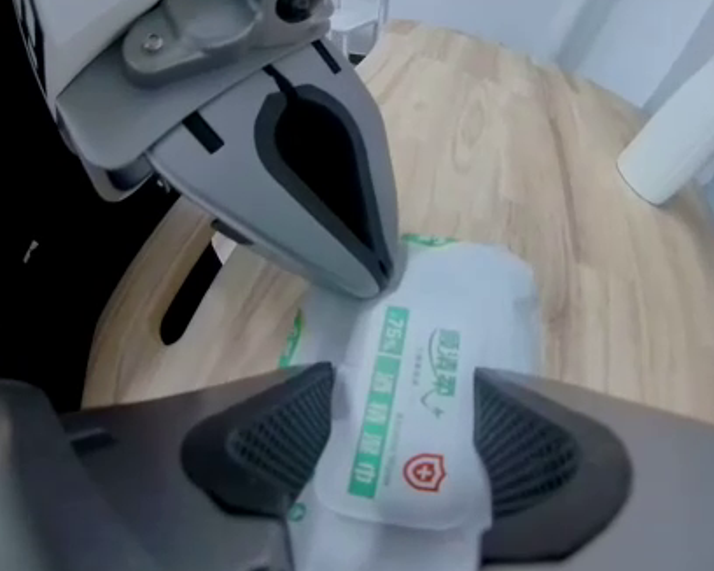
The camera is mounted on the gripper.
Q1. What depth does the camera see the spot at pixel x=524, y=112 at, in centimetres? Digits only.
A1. 26.5

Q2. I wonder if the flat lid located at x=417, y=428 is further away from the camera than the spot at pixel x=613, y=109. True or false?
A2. False.

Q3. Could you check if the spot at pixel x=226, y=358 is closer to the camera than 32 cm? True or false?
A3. True.

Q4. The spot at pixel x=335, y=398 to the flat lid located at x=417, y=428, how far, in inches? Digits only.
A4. 1.4

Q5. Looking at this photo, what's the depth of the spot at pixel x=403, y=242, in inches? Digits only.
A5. 5.6

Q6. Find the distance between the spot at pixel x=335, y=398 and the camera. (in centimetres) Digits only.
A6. 10.8

